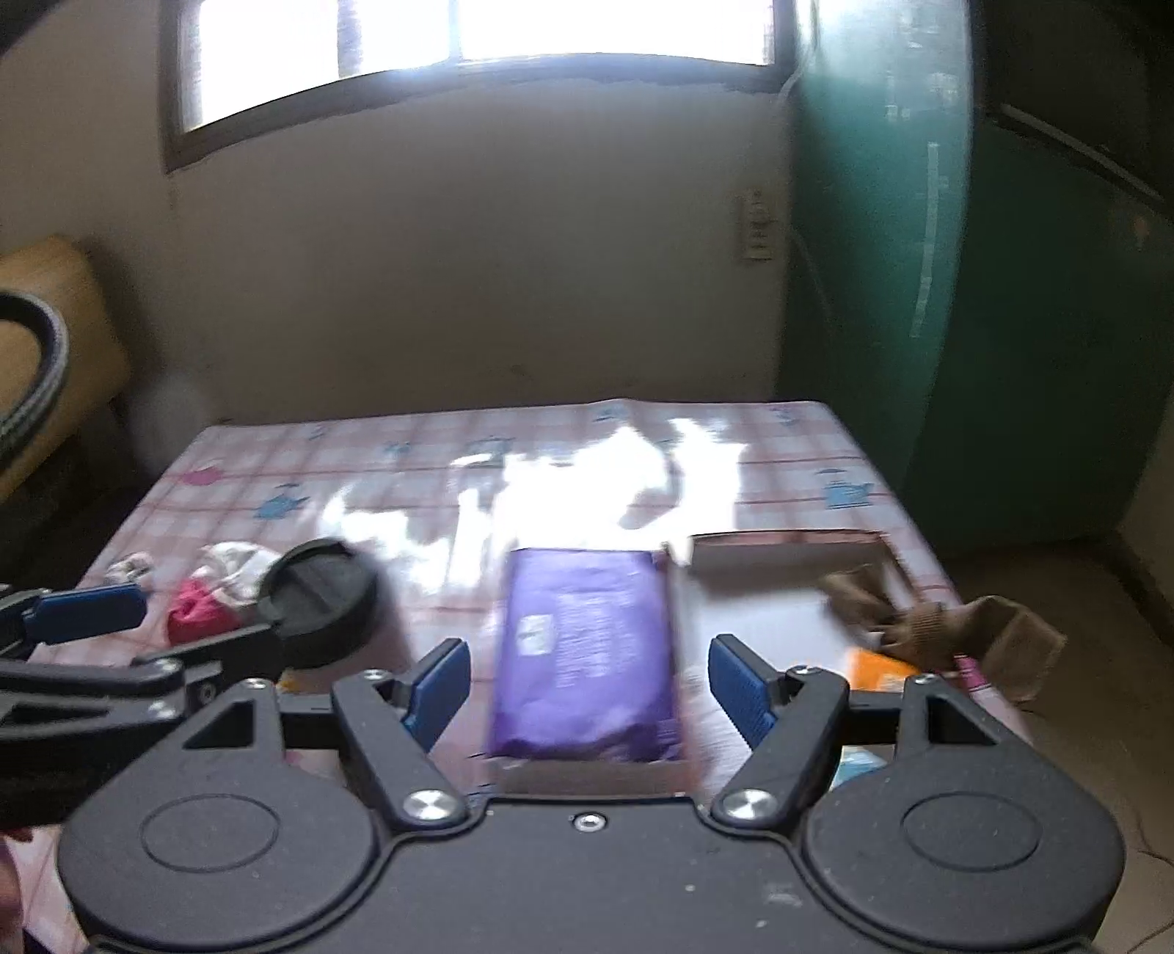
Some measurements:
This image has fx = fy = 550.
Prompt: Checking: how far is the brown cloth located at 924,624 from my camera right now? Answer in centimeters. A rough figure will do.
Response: 30 centimeters

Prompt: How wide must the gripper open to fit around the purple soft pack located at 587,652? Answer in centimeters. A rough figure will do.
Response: 9 centimeters

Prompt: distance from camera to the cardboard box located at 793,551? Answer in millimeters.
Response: 407 millimeters

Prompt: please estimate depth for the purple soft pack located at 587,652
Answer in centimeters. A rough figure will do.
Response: 28 centimeters

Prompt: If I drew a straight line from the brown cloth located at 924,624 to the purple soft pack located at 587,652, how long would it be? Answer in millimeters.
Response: 214 millimeters

